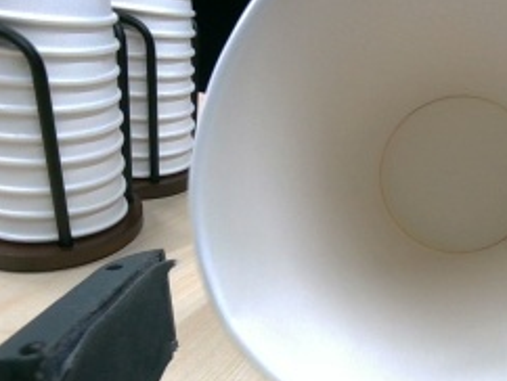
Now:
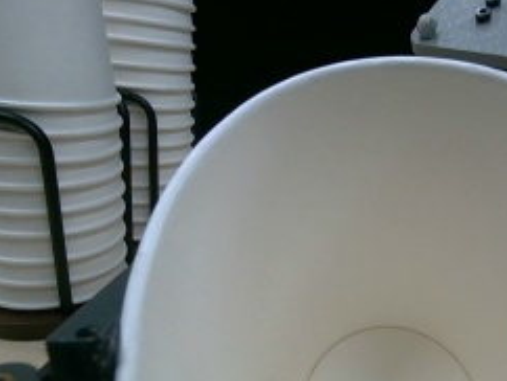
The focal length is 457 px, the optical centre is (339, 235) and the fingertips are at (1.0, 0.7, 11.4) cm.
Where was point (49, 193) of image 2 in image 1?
[43, 117]
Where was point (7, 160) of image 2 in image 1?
out of view
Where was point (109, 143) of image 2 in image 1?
[106, 66]
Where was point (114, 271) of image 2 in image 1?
[115, 204]
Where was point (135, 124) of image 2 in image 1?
[132, 51]
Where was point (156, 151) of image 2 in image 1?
[154, 82]
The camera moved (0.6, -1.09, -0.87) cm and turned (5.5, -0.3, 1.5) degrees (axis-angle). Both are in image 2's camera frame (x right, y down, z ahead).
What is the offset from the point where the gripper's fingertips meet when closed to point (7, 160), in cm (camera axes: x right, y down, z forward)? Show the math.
Match in image 1: out of view, so can't triangulate
Depth by eye ≈ 22.9 cm
Right of the camera ≈ -16.9 cm
Down from the camera ≈ -3.8 cm
From the fingertips = (right, down, depth) - fingertips = (-16.9, -3.8, 22.9) - (1.0, 0.7, 11.4) = (-17.9, -4.5, 11.5) cm
Between the fingers? no
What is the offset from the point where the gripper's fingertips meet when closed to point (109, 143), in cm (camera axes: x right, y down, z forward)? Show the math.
Match in image 1: (106, 66)
Lens distortion: small
With the camera's turn undone = (106, 66) rotated by (-5.5, 0.3, -1.5) degrees = (112, 121)
Shift in y = 121 - 143 = -22 px
Pixels from centre = 121 - 235 = -114 px
Depth = (focal length * move down - pixels from centre * move ahead) / shift = (457 * (-1.09) - (-114) * (-0.87)) / (-22) = (-498.13 - 99.18) / (-22) = -597.31 / (-22) = 27.2 cm
Right of the camera = (x - centre x) * depth / focal length = (109 - 339) * 27.2 / 457 = -13.7 cm
Down from the camera = (y - centre y) * depth / focal length = (143 - 235) * 27.2 / 457 = -5.5 cm
From the fingertips = (right, down, depth) - fingertips = (-13.7, -5.5, 27.2) - (1.0, 0.7, 11.4) = (-14.7, -6.2, 15.8) cm
Between the fingers? no
